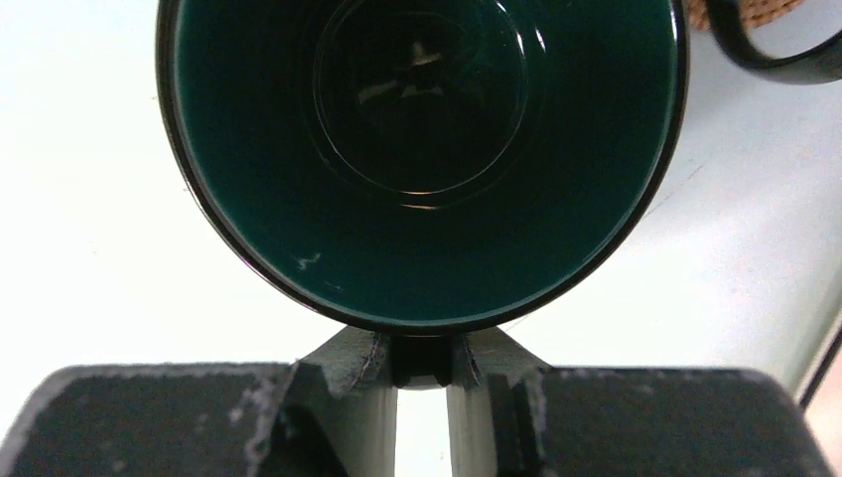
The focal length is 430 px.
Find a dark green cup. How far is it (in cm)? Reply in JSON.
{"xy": [425, 141], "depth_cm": 15.4}
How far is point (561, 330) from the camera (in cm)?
20.8
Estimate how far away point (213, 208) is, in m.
0.09
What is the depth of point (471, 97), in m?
0.15
